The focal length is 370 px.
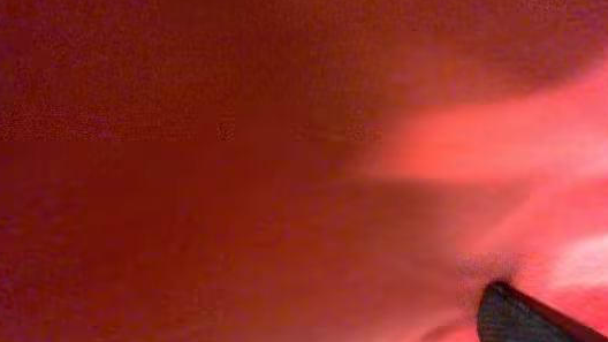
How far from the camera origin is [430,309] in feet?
0.31

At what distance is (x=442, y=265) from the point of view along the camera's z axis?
0.280 feet

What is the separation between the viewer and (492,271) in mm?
90

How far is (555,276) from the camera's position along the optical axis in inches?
3.74

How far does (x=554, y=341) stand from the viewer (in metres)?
0.07

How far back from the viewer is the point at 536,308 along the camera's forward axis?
0.08 metres

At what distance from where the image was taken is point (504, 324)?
84 mm

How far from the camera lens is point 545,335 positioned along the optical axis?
0.07 m

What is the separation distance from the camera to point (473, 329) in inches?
4.07
